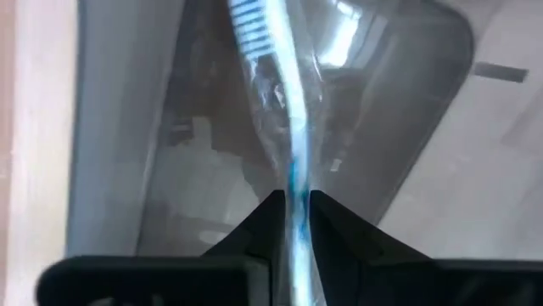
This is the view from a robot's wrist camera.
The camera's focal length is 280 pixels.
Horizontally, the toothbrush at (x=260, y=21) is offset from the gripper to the left.
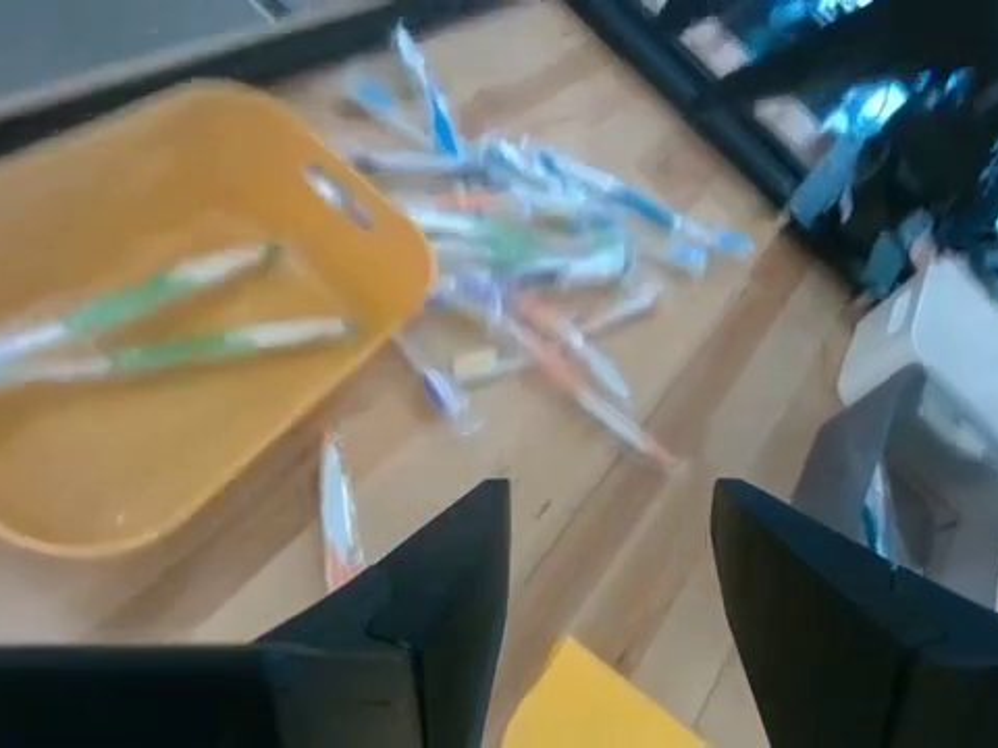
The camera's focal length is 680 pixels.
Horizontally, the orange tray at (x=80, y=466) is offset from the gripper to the left.
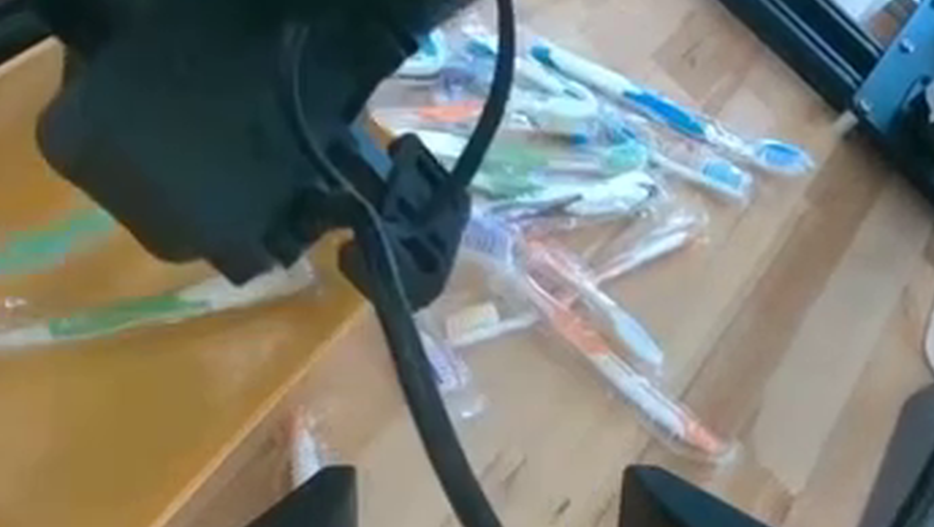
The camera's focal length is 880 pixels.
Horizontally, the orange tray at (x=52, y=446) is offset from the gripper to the left.
